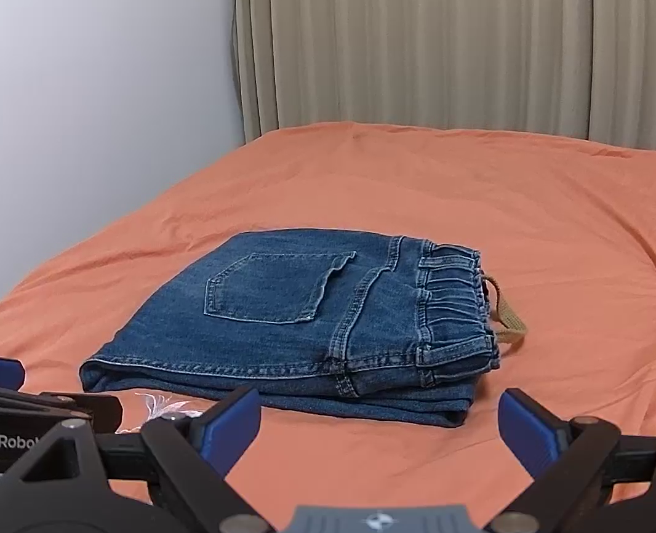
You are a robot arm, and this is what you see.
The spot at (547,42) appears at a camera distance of 1.250 m.
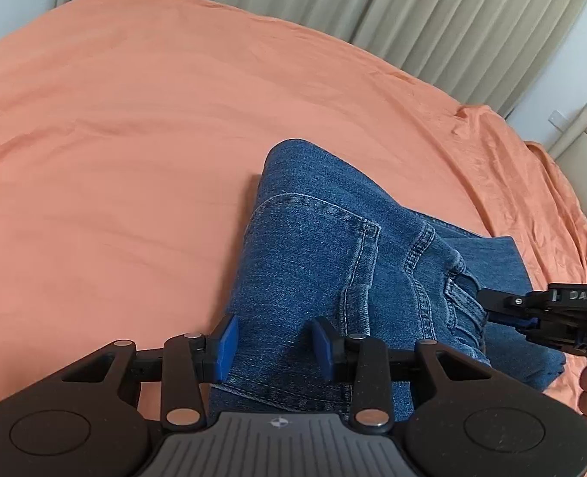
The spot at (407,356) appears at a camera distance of 0.093 m.
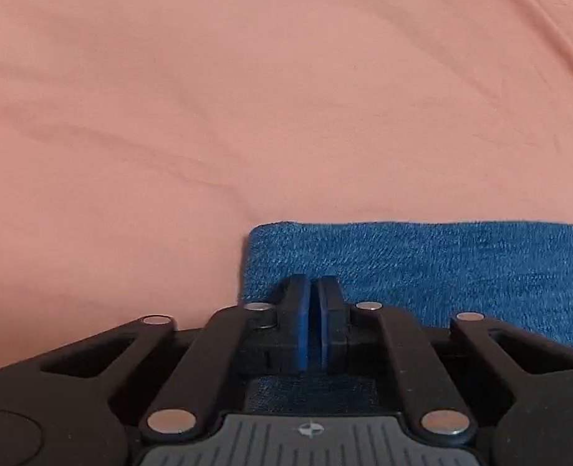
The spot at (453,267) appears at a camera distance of 0.141 m.
